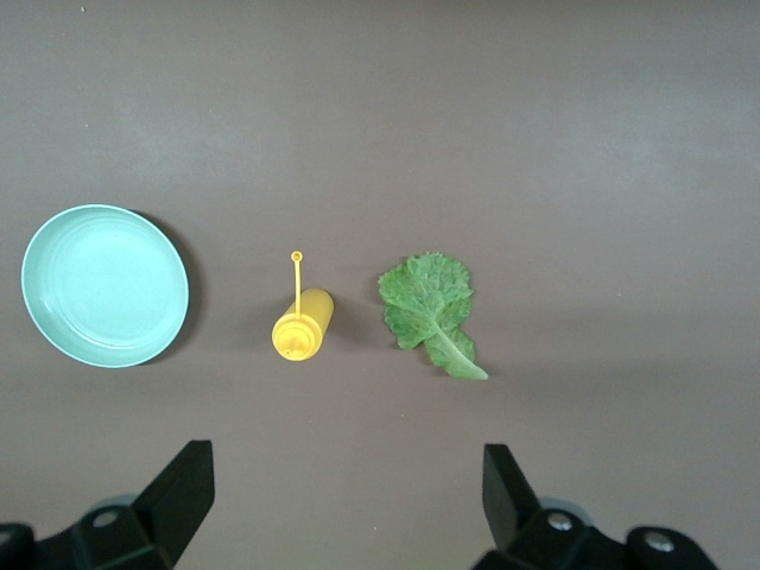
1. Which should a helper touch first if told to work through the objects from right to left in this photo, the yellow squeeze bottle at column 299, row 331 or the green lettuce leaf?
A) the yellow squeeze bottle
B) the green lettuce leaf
B)
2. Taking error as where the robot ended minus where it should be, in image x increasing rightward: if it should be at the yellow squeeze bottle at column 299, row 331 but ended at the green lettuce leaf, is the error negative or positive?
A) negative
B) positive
B)
